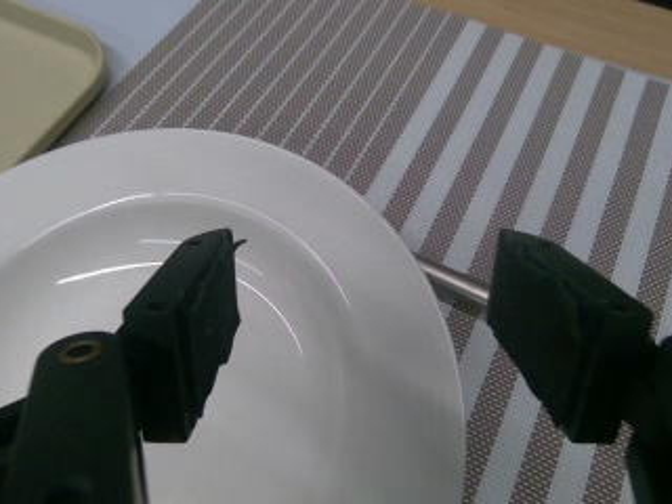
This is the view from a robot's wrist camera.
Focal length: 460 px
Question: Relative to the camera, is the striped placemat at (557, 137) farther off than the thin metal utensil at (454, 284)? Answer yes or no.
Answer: Yes

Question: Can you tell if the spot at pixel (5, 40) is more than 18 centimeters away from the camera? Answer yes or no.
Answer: Yes

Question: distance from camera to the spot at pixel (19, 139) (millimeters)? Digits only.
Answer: 225

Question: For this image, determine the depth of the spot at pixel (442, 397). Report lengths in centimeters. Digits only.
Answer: 14.6

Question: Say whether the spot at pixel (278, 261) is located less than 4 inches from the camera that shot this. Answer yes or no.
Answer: No

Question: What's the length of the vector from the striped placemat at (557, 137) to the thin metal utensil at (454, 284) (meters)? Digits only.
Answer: 0.103

